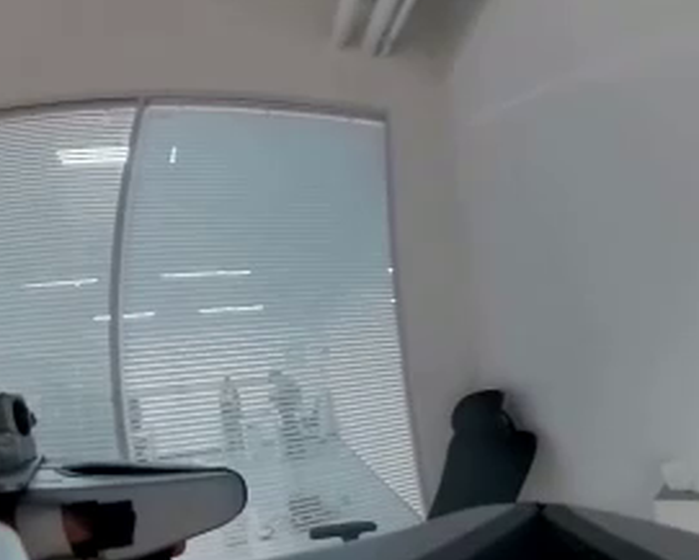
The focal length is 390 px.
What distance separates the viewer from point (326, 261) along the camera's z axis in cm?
168.5

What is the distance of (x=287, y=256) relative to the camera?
1684 mm

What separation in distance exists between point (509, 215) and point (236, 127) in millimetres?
1230

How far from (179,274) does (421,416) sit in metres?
1.11

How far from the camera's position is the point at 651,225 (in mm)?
658

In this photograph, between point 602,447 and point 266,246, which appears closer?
point 602,447

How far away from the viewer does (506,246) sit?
127.2cm

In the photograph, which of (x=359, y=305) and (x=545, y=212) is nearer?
(x=545, y=212)

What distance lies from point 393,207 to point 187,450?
1.27 m

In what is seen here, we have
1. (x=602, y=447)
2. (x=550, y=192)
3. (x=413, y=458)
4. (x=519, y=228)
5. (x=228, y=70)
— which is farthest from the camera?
(x=228, y=70)

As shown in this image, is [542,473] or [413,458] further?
[413,458]

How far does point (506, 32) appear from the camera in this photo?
128.9 cm

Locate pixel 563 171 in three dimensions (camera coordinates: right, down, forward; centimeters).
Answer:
(56.8, -32.4, 96.6)

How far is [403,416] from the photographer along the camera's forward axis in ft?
5.14

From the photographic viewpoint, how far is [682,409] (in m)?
0.56

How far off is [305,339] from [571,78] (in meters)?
1.31

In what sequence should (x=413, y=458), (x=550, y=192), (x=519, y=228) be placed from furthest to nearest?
(x=413, y=458), (x=519, y=228), (x=550, y=192)

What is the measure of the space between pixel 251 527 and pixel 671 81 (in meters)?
1.97

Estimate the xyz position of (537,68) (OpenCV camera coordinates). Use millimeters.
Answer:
(540, -710, 1095)

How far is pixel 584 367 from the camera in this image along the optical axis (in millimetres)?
869

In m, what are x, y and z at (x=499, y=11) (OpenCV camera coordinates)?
(0.486, -1.093, 1.349)

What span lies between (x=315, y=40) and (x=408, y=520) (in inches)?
87.11

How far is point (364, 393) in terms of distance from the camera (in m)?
1.59
